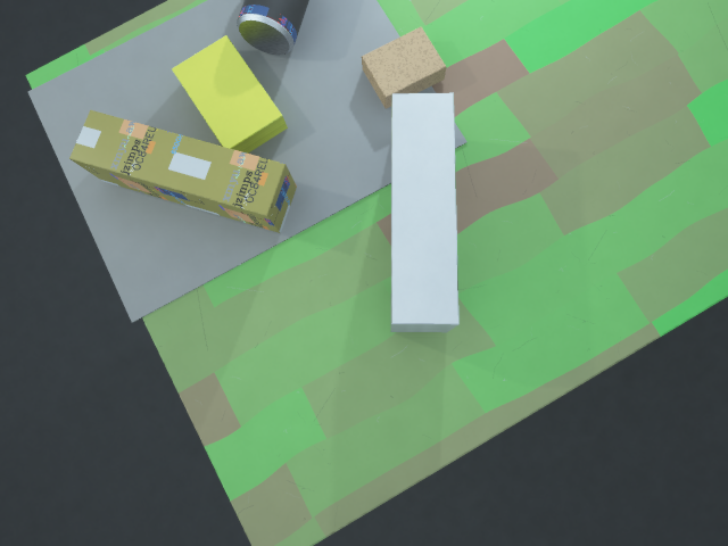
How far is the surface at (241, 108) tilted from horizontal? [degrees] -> 0°
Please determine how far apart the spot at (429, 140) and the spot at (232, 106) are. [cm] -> 23.0cm
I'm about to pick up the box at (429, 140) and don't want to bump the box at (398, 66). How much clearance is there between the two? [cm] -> 3.5cm
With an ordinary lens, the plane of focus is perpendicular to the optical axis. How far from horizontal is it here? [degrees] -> 11°
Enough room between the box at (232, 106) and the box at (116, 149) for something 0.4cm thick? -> yep
